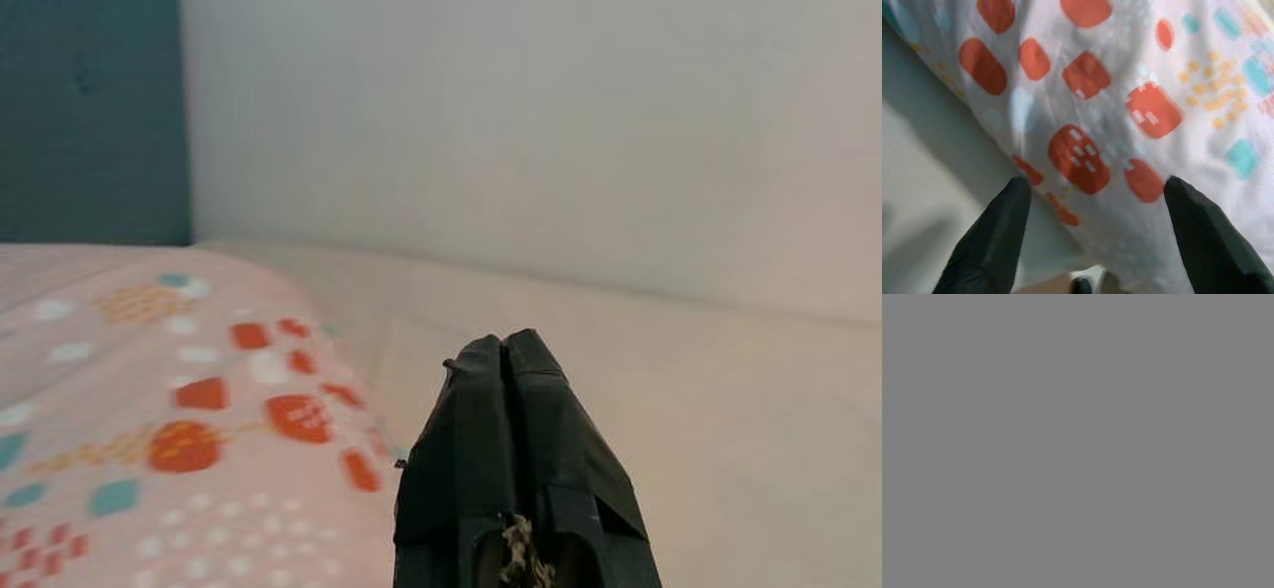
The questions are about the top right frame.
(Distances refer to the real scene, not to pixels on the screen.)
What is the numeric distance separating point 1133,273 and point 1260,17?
0.220 metres

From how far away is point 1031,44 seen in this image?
15.0cm

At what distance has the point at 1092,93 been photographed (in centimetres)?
15.3

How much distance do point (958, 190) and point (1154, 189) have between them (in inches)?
6.45

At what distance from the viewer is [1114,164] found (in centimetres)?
15.5

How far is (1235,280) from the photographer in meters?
0.063

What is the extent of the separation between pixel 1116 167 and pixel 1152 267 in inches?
2.84

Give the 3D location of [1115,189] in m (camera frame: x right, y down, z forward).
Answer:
(0.022, 0.028, 0.159)

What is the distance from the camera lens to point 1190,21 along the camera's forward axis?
16.9cm

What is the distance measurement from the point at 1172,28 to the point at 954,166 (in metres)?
0.202

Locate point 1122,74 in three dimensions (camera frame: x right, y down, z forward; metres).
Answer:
(0.025, -0.044, 0.151)

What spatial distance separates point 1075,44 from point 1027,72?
34 mm

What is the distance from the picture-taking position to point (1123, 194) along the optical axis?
0.518 ft

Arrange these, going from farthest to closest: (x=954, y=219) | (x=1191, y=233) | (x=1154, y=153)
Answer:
1. (x=954, y=219)
2. (x=1154, y=153)
3. (x=1191, y=233)

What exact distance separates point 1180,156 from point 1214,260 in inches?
3.46

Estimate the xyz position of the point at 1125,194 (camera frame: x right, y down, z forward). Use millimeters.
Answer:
(29, 30, 158)

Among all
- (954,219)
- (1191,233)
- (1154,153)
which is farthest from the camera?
(954,219)

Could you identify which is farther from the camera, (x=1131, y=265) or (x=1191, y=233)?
(x=1131, y=265)

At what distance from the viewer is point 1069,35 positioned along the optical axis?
0.496ft

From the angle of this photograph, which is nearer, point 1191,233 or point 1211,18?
point 1191,233

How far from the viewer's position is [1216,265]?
0.070 metres

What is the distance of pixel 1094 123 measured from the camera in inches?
6.05

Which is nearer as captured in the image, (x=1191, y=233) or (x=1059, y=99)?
(x=1191, y=233)
